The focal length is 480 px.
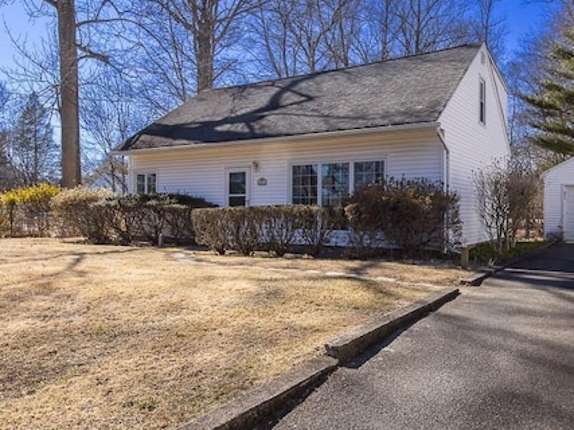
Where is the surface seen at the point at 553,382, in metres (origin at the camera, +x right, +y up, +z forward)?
(1.89, -1.18, 3.29)

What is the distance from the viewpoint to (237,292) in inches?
235

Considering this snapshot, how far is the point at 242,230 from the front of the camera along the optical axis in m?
10.6

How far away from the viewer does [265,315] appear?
491cm

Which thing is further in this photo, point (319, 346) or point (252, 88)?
point (252, 88)

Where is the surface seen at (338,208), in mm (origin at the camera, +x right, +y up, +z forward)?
(1107, 133, 10172)

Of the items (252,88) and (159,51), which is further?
(159,51)

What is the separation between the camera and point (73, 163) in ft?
61.2

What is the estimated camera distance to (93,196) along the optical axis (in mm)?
13639

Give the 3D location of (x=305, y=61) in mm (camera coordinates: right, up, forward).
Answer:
(1092, 8683, 26729)

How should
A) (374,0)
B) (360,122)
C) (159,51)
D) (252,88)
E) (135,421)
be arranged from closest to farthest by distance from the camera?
(135,421) → (360,122) → (252,88) → (159,51) → (374,0)

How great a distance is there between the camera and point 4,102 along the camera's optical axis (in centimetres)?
1902

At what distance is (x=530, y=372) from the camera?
3468 millimetres

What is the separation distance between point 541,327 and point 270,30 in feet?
80.8

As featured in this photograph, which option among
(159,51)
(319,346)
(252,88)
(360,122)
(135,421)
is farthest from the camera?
(159,51)

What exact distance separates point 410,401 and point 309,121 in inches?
412

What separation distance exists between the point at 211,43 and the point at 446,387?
22.0 m

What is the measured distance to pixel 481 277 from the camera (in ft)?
25.1

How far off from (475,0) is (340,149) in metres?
20.9

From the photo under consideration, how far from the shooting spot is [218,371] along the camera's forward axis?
3299 millimetres

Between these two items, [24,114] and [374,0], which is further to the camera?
[374,0]

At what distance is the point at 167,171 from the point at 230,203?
112 inches

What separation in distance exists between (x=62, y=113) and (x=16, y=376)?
57.2 ft
